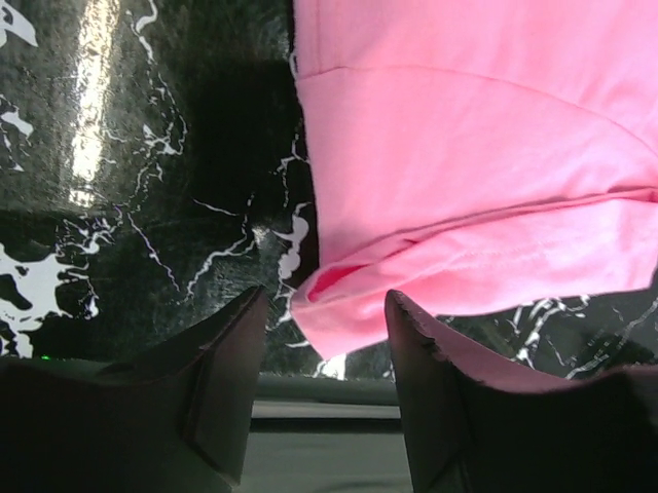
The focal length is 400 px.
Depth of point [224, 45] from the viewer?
~11.9 cm.
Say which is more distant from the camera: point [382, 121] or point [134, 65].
Point [382, 121].
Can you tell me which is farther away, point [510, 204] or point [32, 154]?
Point [510, 204].
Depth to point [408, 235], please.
~16.9 cm.
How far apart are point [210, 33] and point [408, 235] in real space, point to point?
~10.4 cm.
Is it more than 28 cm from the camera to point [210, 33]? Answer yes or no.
No.
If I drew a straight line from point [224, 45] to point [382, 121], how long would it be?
~5.8 cm.
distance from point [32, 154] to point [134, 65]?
~4.2 cm.
